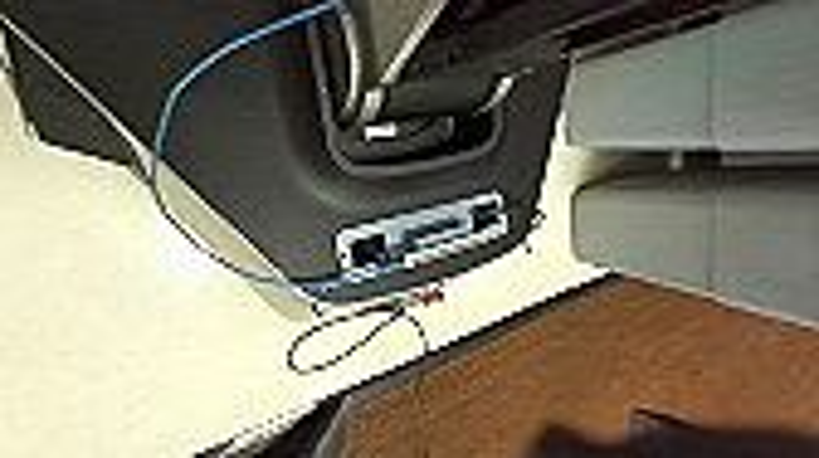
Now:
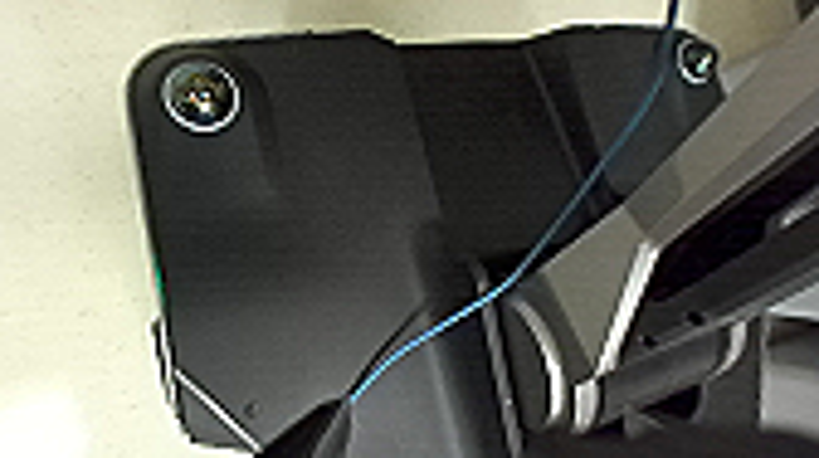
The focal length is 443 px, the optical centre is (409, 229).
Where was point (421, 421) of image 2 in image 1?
[251, 109]
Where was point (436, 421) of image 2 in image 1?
[264, 111]
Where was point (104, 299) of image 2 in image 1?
out of view
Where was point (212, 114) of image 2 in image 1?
out of view
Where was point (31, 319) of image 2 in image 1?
out of view
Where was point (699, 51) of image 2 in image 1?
out of view
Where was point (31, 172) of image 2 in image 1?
out of view
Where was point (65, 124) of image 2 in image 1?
out of view
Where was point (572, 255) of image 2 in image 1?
out of view
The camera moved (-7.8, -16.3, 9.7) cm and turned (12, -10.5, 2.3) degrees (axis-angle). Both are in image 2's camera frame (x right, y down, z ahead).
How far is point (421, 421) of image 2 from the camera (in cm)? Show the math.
Match in image 1: (251, 109)
Lens distortion: small
Corrected for the turn = (251, 109) rotated by (-12, 10.5, -2.3) degrees = (339, 212)
Shift in y = 212 − 421 = -209 px
Pixels from centre = 212 − 229 = -17 px
Depth = (focal length × move down − pixels from centre × move ahead) ÷ shift = (443 × (-16.3) − (-17) × 9.7) ÷ (-209) = (-7220.9 − (-164.9)) ÷ (-209) = -7056 ÷ (-209) = 33.8 cm
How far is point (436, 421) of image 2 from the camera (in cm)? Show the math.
Match in image 1: (264, 111)
Lens distortion: small
Corrected for the turn = (264, 111) rotated by (-12, 10.5, -2.3) degrees = (350, 213)
Shift in y = 213 − 421 = -208 px
Pixels from centre = 213 − 229 = -16 px
Depth = (focal length × move down − pixels from centre × move ahead) ÷ shift = (443 × (-16.3) − (-16) × 9.7) ÷ (-208) = (-7220.9 − (-155.2)) ÷ (-208) = -7065.7 ÷ (-208) = 34.0 cm
